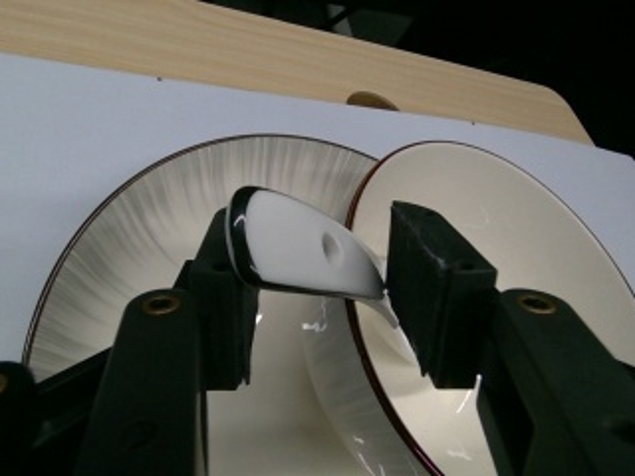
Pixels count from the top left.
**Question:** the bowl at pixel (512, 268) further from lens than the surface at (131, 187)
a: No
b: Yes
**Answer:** b

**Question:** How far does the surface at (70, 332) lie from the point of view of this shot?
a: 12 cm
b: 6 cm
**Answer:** a

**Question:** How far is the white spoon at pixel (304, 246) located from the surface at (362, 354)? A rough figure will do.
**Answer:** 3 cm

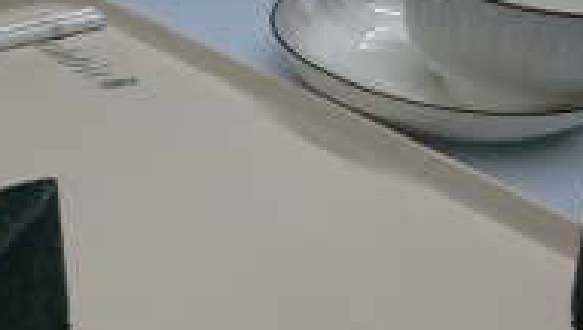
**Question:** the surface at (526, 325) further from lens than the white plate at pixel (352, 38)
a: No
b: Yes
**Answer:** a

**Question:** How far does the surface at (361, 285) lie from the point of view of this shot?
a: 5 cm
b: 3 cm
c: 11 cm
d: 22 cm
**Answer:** d

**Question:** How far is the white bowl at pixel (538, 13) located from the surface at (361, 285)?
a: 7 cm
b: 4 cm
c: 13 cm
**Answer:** c

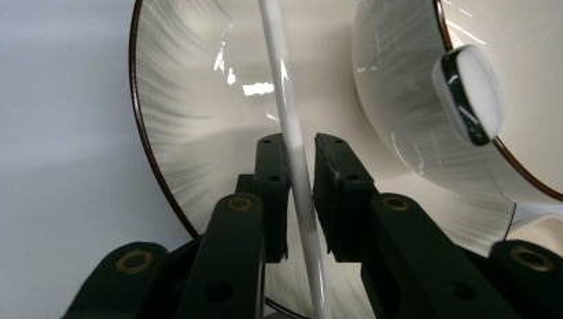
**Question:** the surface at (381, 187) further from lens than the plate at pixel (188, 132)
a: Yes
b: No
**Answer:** a

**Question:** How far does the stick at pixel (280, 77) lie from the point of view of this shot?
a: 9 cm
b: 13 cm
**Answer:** a

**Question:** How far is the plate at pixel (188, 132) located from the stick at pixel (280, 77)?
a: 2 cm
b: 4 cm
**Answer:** b

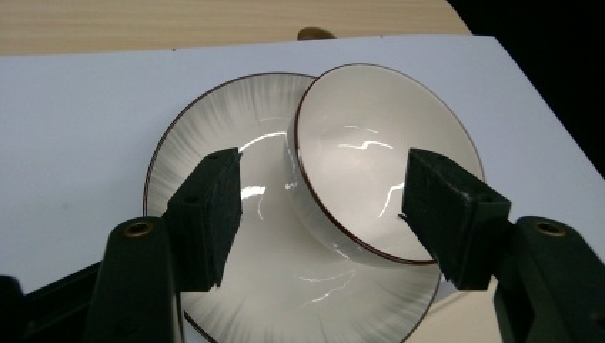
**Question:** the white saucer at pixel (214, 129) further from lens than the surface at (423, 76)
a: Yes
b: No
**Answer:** b

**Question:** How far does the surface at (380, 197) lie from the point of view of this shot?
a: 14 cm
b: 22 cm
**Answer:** b

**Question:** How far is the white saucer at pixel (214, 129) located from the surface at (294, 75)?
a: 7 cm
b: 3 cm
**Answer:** a

